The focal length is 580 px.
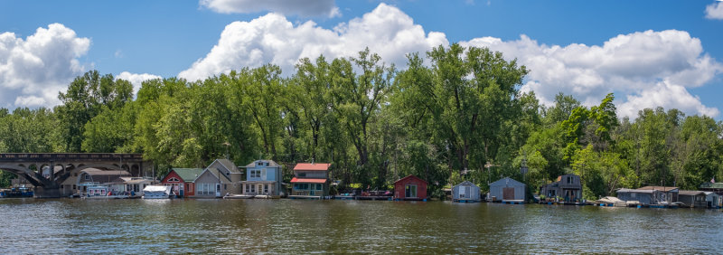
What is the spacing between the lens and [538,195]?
79.2 m

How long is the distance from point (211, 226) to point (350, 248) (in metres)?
15.4

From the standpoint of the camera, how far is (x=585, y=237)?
135 feet

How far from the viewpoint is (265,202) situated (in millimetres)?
75438

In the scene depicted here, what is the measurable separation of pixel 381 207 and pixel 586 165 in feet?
98.1

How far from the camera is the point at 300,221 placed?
164ft

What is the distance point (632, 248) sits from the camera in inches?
1431

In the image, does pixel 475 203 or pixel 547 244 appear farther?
pixel 475 203

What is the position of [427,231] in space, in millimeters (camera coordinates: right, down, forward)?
(4941, 7698, 43312)

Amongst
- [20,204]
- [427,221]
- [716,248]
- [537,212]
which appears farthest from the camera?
[20,204]

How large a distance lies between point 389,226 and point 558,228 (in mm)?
13474

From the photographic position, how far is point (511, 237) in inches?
1603

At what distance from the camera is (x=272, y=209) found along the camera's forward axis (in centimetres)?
6284

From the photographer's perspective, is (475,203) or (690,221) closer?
(690,221)

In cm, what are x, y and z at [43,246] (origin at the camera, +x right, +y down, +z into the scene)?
(-1930, 722, 3538)

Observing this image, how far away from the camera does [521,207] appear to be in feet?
222

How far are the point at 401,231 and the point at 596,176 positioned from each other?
44.1 meters

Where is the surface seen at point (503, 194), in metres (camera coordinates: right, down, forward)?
(18.69, 8.84, 76.44)

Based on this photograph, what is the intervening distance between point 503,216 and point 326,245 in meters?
24.8

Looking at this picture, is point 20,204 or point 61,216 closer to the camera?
point 61,216

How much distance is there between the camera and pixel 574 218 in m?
54.5

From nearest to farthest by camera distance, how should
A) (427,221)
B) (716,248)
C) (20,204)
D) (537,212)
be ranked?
1. (716,248)
2. (427,221)
3. (537,212)
4. (20,204)

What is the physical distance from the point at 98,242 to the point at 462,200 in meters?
50.4
